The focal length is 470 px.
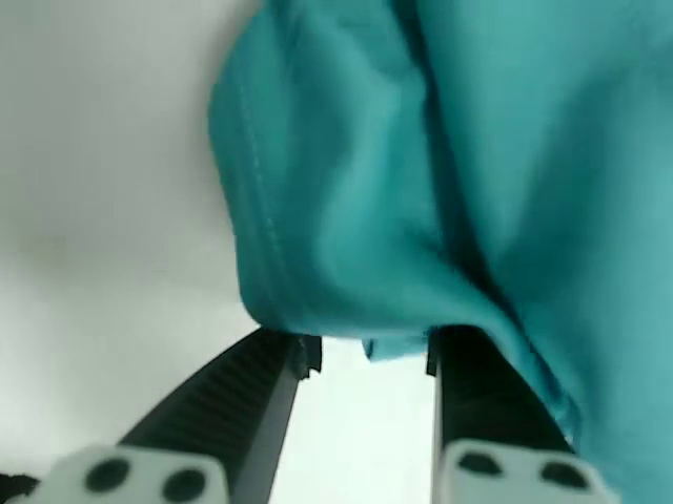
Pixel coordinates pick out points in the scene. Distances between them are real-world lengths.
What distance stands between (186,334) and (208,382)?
0.133ft

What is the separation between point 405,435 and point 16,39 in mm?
143

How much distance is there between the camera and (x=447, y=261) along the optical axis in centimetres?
11.1

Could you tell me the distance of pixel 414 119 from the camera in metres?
0.10

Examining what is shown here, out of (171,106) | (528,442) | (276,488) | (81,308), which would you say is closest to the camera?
(528,442)

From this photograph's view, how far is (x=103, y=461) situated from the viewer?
0.07 metres

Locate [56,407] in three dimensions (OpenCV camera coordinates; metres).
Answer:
(-0.092, 0.049, 0.151)

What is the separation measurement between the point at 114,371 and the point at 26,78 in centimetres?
8.3

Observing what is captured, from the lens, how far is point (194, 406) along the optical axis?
0.09 m

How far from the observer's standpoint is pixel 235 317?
0.13 metres

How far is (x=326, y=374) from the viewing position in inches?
5.42

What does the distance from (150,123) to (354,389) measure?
9.0 centimetres

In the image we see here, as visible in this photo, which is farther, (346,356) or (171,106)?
(346,356)

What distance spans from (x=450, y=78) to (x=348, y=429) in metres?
0.11

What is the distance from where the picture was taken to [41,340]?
13.8 cm

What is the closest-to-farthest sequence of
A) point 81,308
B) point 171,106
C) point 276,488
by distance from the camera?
point 171,106
point 81,308
point 276,488

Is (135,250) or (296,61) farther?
(135,250)

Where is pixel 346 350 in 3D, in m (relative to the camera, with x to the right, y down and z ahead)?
(0.000, 0.027, 0.133)

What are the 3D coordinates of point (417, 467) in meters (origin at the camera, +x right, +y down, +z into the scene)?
(0.023, 0.070, 0.154)

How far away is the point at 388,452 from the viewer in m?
0.15

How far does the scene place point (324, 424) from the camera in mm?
147

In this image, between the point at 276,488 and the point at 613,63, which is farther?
the point at 276,488

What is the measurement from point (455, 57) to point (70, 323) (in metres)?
0.12
